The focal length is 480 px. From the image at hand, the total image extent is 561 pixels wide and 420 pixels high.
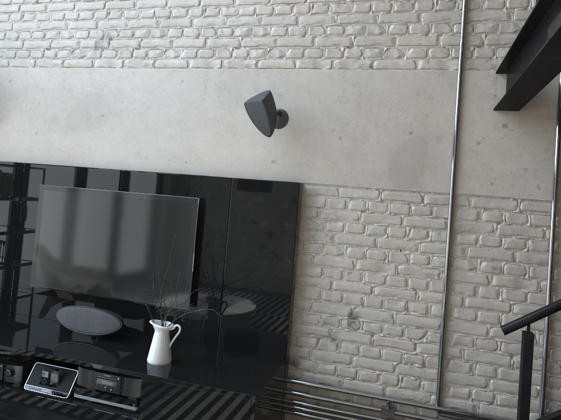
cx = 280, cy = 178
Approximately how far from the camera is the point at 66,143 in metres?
3.82

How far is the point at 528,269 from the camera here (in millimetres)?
2890

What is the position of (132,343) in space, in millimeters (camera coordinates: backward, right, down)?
(-3264, -998, 1114)

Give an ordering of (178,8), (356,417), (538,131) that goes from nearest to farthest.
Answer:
(538,131), (356,417), (178,8)

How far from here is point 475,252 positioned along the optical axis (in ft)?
9.74

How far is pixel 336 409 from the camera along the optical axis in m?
3.11

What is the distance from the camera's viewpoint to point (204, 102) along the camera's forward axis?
352 centimetres

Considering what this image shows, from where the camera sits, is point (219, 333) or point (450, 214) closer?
point (450, 214)

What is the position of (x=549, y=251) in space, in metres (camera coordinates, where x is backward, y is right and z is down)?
(-2.83, 1.57, 0.43)

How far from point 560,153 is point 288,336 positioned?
6.64 ft

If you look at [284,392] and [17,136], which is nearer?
[284,392]

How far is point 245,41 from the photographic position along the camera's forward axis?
346 cm

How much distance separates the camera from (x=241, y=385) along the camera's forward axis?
270 cm

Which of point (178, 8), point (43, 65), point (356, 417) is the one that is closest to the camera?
point (356, 417)

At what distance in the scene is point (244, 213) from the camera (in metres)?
3.29

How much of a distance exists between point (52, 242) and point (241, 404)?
6.40 ft

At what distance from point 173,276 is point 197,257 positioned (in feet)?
0.68

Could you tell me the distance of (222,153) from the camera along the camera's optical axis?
136 inches

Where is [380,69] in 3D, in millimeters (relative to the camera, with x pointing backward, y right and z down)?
(-3203, 661, -724)

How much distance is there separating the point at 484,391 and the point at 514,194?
3.94 ft

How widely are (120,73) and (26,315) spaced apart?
2.00 metres

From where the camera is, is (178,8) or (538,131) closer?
(538,131)

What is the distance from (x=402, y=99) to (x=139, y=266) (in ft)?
6.99
